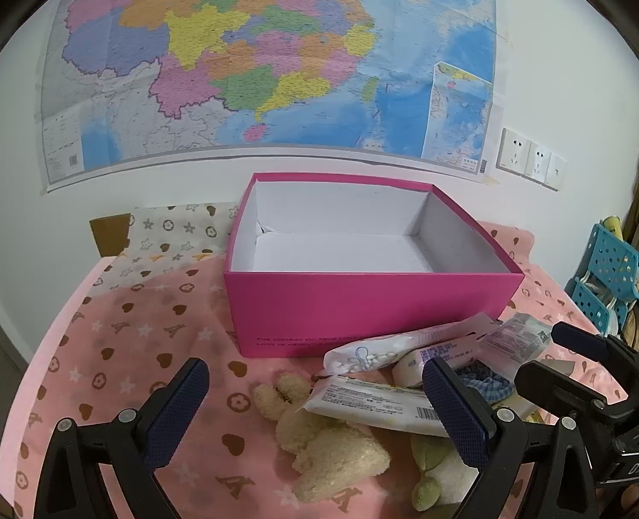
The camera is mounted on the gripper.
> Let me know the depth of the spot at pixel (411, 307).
8.5 inches
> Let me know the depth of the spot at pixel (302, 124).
14.4 inches
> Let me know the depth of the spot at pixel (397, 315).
8.6 inches
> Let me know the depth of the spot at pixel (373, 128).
14.8 inches
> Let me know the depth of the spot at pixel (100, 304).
10.2 inches
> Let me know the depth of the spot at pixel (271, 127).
14.3 inches
